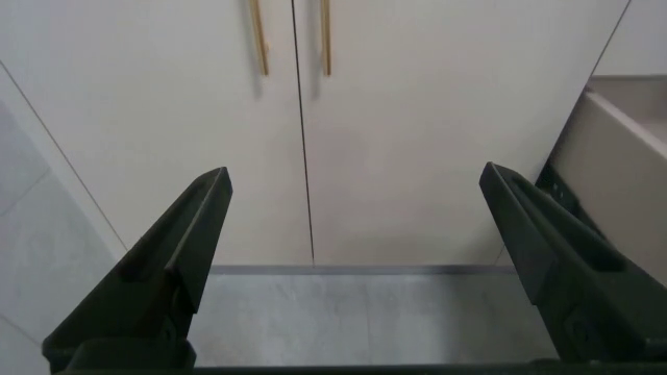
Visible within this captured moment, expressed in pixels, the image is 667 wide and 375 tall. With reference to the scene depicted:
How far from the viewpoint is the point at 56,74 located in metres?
0.44

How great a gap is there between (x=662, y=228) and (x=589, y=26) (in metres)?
0.26

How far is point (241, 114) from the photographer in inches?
19.38

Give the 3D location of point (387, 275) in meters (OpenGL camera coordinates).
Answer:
(0.141, -0.223, -0.894)

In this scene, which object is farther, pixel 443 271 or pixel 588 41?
pixel 443 271

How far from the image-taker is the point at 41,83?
17.71 inches

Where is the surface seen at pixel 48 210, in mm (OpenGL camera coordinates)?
(-477, -33, -553)

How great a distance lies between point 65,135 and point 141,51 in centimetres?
20.7

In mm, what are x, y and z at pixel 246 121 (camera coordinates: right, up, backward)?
(-130, 104, -501)

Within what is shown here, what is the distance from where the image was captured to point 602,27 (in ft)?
1.36

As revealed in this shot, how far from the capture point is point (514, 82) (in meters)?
0.47

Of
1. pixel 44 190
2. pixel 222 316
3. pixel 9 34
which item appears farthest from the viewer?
pixel 222 316

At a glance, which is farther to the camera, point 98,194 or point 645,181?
point 98,194

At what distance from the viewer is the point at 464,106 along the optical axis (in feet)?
1.60

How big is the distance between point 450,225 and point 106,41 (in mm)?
635

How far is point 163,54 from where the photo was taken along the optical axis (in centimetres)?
42.8

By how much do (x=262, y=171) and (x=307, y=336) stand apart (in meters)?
0.43

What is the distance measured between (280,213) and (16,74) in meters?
0.43

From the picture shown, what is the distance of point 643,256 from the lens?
423mm

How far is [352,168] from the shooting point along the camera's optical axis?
56.8 centimetres

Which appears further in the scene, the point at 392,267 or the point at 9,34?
the point at 392,267

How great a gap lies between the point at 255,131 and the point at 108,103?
0.21 m

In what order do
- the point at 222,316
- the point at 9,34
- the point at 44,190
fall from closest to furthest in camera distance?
1. the point at 9,34
2. the point at 44,190
3. the point at 222,316
